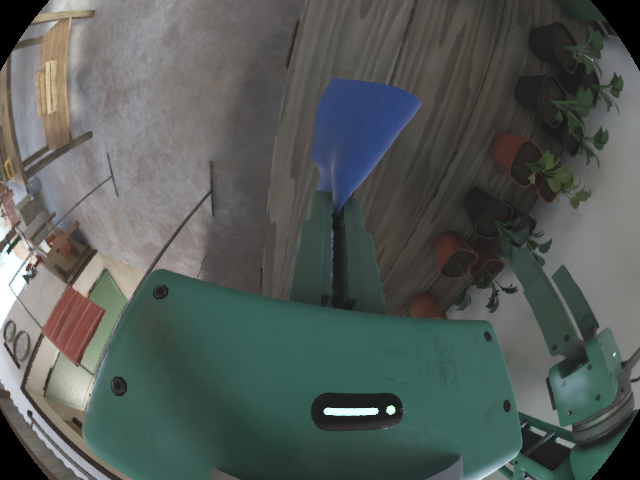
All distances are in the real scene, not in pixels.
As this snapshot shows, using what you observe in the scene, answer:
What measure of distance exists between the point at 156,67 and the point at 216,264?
1.688m

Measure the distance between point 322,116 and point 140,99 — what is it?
1670 millimetres

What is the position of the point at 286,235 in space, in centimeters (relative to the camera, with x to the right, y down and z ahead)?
(-7.1, -1.0, 46.1)

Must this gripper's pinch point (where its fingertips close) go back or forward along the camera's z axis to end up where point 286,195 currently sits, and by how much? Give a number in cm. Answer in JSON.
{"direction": "forward", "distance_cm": 25.5}

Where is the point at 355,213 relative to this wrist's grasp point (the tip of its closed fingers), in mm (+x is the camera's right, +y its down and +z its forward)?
(10, 16, -34)

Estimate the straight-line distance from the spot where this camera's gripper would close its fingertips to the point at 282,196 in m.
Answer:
0.273

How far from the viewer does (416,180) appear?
1.182ft

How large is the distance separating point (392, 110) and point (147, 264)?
110.36 inches

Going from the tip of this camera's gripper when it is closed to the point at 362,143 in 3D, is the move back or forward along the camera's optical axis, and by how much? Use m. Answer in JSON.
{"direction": "back", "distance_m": 0.047}

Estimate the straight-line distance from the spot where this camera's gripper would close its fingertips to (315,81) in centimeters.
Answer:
23.9

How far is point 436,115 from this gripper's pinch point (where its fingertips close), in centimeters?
28.5

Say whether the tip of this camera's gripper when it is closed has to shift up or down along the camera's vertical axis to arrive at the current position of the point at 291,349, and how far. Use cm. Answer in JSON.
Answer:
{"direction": "down", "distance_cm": 5.2}

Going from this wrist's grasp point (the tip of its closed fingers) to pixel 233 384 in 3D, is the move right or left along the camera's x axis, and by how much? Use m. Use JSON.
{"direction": "left", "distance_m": 0.024}

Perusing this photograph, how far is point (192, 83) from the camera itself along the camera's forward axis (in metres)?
0.876

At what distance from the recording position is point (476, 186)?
0.349 m

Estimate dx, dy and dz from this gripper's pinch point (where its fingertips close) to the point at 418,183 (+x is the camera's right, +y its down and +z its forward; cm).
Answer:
(17.3, -7.4, 22.1)

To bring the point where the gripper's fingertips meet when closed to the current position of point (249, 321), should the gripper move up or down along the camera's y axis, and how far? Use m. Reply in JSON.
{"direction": "down", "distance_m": 0.047}

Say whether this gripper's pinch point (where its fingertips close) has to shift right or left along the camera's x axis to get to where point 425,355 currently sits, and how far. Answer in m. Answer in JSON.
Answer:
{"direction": "right", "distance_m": 0.017}

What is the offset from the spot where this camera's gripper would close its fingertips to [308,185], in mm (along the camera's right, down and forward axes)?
(-29, -68, 239)

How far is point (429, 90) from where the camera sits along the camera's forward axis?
0.833 feet
